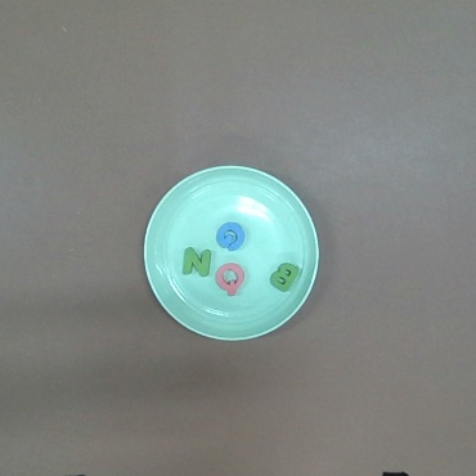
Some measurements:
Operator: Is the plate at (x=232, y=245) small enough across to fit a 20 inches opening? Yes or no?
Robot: yes
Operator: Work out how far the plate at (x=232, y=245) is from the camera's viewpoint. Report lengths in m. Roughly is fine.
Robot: 0.58 metres
